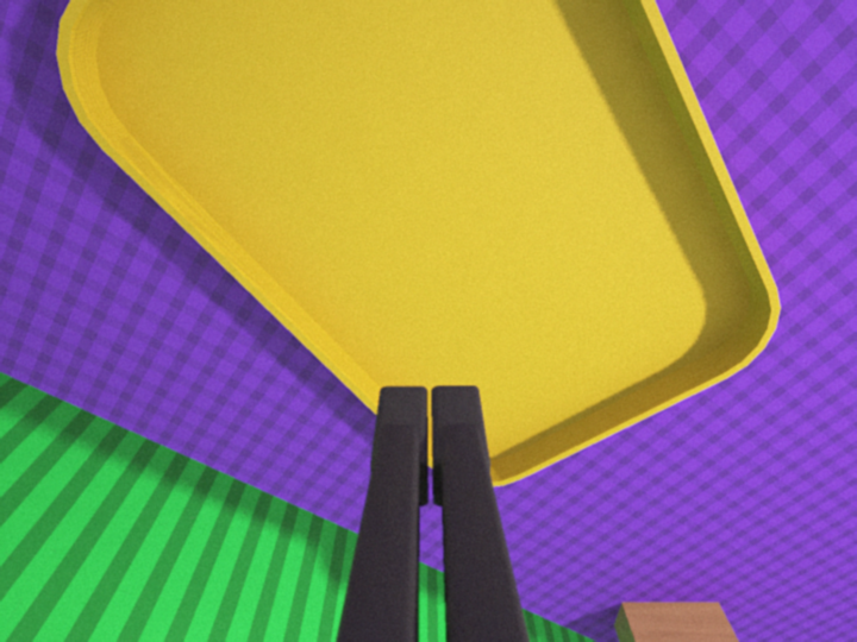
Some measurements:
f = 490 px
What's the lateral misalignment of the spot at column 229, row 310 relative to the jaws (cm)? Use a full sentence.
Laterally, the spot at column 229, row 310 lies away from the gripper tips by 9.9 cm left.
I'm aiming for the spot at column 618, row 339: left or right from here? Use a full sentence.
The spot at column 618, row 339 lies to the gripper's right.
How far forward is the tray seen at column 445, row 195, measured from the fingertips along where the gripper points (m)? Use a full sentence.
The gripper's remaining advance to be level with the tray seen at column 445, row 195 is 0.132 m.
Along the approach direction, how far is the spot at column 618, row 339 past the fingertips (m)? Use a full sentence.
In the pointing direction, the distance still to close between the jaws and the spot at column 618, row 339 is 0.132 m.
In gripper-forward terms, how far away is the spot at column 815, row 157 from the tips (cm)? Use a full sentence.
The gripper's remaining advance to be level with the spot at column 815, row 157 is 13.5 cm.
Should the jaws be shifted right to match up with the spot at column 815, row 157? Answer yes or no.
Yes.
